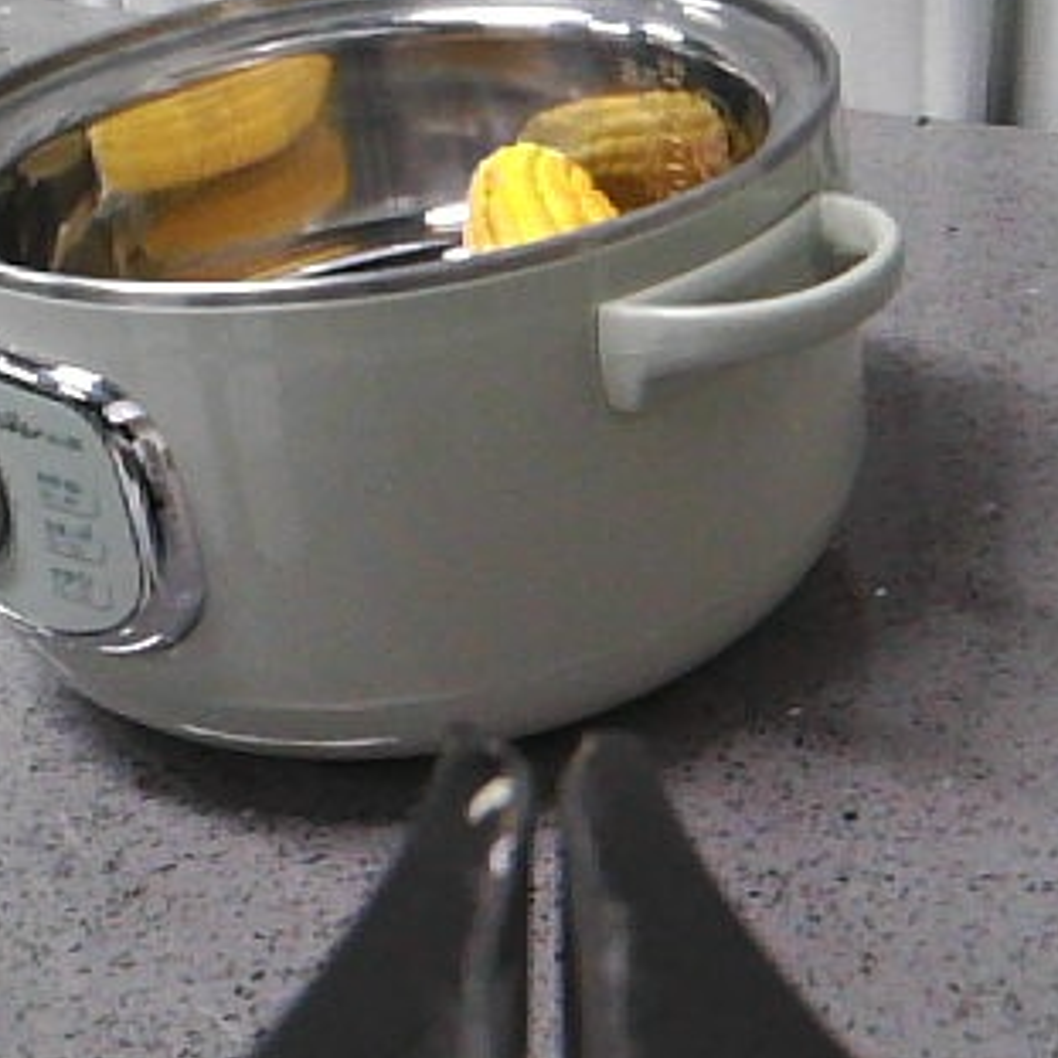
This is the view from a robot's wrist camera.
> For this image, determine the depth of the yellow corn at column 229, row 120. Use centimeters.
roughly 50.8 cm
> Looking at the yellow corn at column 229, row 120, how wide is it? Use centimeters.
roughly 2.6 cm
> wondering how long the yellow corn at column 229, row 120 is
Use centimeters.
roughly 7.7 cm
